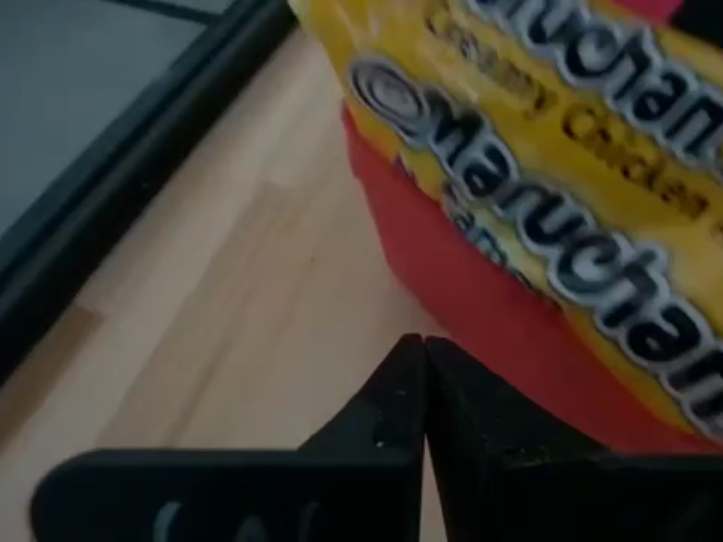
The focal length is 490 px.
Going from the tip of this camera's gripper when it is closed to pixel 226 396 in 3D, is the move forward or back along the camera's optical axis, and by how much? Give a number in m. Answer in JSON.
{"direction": "forward", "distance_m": 0.047}

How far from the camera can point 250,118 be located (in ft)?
0.72

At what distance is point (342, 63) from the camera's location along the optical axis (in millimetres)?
100

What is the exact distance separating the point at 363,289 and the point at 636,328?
9.9 centimetres

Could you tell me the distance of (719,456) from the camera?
0.116 ft

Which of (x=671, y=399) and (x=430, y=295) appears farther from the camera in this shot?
(x=430, y=295)

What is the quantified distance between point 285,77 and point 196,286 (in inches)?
4.49

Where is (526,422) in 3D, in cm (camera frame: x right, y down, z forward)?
(2.3, 2.1, 6.5)

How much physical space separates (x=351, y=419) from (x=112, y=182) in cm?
17.0

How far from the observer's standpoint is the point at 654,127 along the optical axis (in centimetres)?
7.6

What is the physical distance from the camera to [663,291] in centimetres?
8.1

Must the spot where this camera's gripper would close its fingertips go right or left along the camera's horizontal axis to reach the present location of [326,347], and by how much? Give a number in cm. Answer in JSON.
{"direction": "left", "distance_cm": 2.7}

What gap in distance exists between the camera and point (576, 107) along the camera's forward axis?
0.264 feet

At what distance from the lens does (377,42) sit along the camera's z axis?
3.68 inches

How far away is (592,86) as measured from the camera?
78mm

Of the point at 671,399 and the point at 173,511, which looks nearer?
the point at 173,511

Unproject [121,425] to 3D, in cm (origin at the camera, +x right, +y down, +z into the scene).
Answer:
(-7.4, 4.8, 15.3)

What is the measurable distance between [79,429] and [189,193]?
0.312ft

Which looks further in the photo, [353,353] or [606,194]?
[353,353]

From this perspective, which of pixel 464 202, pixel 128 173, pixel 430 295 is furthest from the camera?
pixel 128 173

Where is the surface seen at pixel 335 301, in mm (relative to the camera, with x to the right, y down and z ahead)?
(-9, 11, 170)

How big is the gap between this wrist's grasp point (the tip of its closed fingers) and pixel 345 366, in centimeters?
5.4

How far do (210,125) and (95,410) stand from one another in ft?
0.42

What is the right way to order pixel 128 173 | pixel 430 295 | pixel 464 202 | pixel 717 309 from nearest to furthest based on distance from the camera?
1. pixel 717 309
2. pixel 464 202
3. pixel 430 295
4. pixel 128 173

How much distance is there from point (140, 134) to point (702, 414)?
0.711 ft

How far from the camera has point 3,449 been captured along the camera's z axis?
0.15 metres

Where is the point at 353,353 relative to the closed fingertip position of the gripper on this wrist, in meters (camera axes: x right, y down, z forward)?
(-0.018, 0.006, 0.051)
